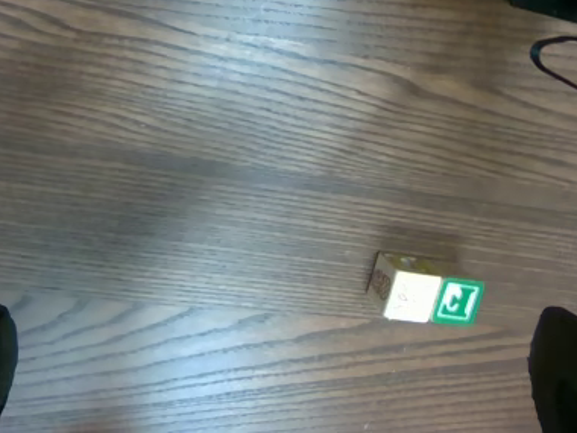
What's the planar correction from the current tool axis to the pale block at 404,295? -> You'd move 82 mm right and 126 mm down.
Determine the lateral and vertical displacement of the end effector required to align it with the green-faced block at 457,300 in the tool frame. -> Move 116 mm right and 135 mm down.
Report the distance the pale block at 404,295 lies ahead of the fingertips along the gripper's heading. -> That'd be 154 mm.
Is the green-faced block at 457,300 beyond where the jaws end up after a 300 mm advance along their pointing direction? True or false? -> false
